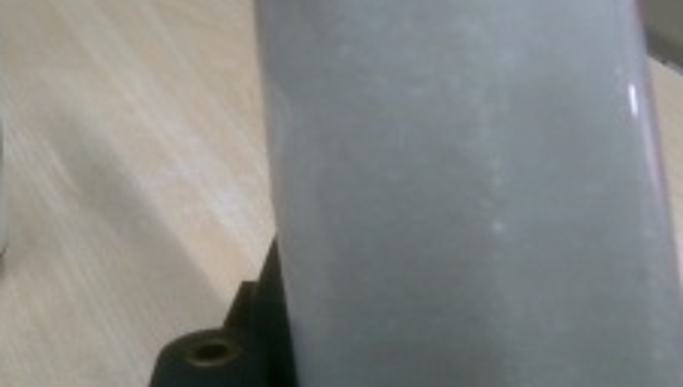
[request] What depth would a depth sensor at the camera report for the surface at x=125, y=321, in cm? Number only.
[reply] 18.8
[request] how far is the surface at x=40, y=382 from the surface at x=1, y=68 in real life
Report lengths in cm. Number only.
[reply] 16.2
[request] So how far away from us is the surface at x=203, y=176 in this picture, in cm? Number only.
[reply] 24.9
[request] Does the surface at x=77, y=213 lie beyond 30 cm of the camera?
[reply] no
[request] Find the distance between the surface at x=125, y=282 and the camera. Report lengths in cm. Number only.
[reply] 20.0
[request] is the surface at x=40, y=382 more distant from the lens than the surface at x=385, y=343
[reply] yes
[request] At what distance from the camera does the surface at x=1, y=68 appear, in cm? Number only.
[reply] 27.8
